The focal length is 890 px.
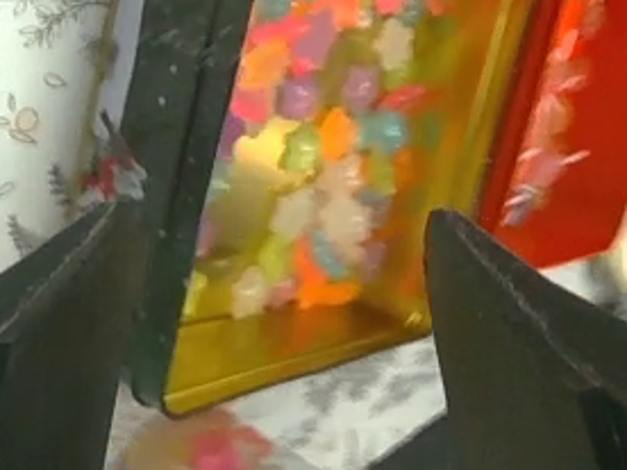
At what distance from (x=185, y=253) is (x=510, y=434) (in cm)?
16.4

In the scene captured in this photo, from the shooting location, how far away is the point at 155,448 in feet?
1.136

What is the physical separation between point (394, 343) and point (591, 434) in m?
0.305

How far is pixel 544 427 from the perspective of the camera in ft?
0.278

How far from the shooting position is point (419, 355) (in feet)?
1.719

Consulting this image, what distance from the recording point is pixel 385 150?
15.00 inches

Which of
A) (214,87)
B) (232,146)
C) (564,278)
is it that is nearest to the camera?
(214,87)

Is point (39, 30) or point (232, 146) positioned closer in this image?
point (39, 30)

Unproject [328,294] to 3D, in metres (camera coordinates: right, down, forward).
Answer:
(0.006, 0.024, 0.385)

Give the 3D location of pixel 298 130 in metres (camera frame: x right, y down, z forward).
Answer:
(-0.006, -0.040, 0.338)

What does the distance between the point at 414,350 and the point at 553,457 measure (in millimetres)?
436

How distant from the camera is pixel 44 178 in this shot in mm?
269

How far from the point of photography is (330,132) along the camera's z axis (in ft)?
1.159

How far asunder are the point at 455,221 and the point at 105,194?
0.159 meters

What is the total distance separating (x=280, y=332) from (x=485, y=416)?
242mm

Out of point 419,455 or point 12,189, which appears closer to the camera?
point 12,189

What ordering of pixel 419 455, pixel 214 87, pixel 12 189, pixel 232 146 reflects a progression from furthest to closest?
pixel 419 455 > pixel 232 146 > pixel 12 189 > pixel 214 87

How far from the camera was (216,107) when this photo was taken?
239 mm

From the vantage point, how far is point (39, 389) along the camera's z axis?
0.095m

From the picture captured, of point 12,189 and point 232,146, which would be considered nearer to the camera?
point 12,189

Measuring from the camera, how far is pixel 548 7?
1.217 ft

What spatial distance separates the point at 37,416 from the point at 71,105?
186mm

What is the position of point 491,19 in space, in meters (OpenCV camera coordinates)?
(0.074, -0.090, 0.366)
